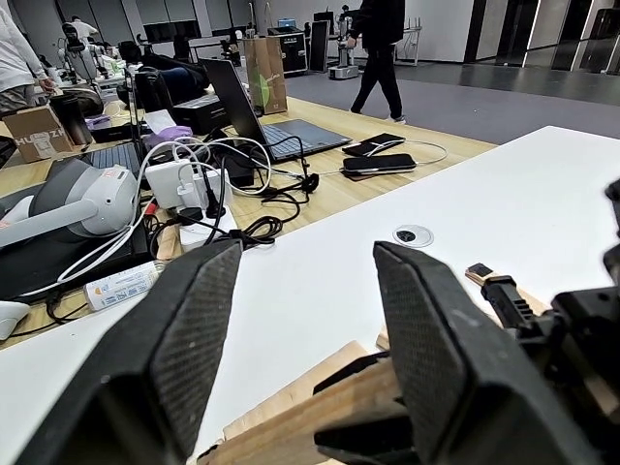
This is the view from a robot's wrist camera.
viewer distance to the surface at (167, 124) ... 902 mm.
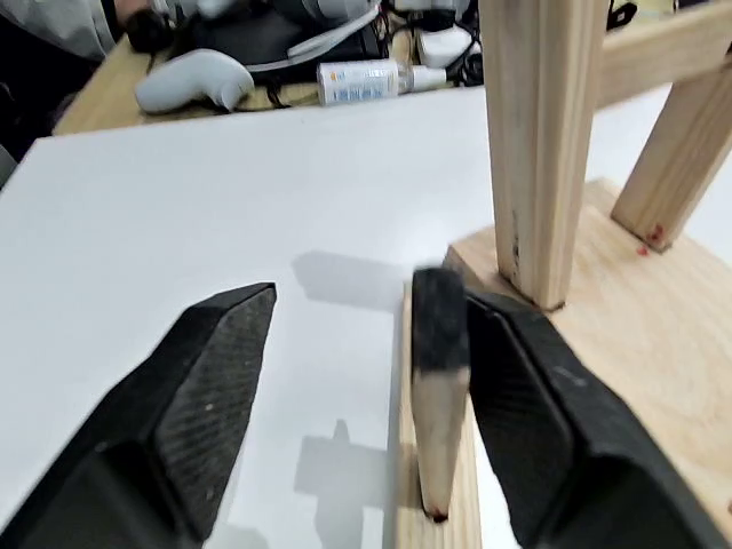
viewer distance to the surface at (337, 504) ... 167 mm.
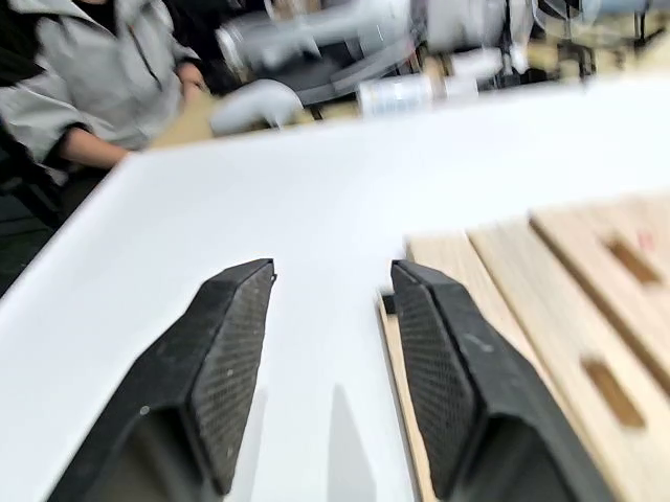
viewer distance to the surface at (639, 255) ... 158 mm.
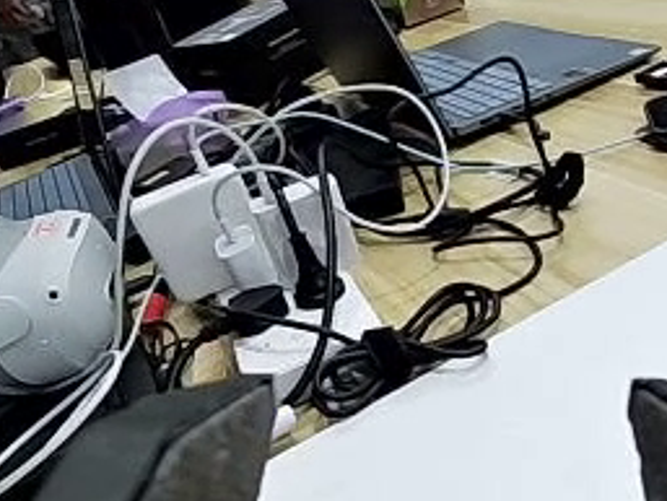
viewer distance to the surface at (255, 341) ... 504 mm.
